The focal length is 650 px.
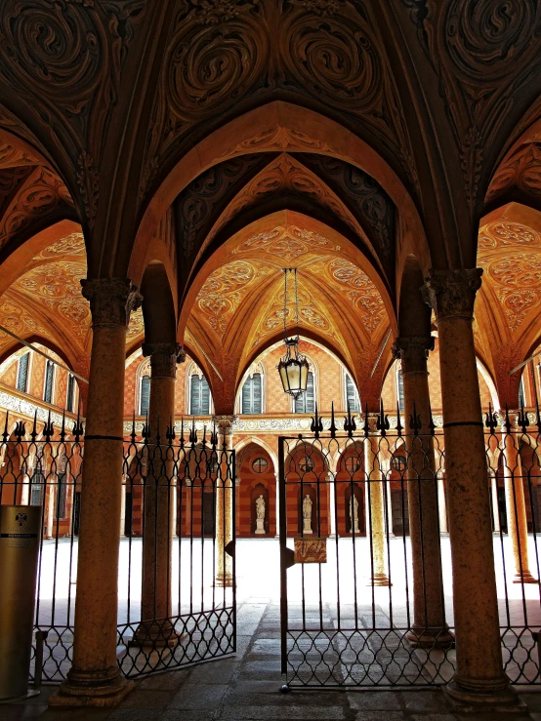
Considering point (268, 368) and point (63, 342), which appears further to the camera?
point (268, 368)

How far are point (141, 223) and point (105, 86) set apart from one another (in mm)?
1304

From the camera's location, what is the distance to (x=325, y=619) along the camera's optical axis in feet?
30.1

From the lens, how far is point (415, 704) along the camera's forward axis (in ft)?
16.8

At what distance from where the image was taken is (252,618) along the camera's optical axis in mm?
9328

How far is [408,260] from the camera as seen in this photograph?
7.83 meters

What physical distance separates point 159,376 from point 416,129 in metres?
4.32

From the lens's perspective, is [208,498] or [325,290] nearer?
[325,290]

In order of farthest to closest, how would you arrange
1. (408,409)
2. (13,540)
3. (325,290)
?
(325,290) > (408,409) > (13,540)

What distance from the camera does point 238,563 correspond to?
1761 centimetres

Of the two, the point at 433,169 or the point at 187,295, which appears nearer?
the point at 433,169

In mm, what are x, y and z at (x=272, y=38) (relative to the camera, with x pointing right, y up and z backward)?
(23, 3063, -6145)

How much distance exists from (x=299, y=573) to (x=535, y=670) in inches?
419

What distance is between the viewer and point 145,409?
2881 cm

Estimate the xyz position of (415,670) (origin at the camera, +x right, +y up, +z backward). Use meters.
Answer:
(1.37, -2.92, -6.09)

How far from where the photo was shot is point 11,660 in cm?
530

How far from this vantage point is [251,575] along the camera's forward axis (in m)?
14.9

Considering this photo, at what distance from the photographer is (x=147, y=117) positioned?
6230mm

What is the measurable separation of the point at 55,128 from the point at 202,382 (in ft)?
75.6

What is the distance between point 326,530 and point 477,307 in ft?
58.2

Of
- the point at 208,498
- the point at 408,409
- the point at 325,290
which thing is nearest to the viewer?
the point at 408,409

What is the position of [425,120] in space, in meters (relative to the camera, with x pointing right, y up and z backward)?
(1.45, 2.25, -6.06)

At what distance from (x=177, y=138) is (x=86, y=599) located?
4501 mm
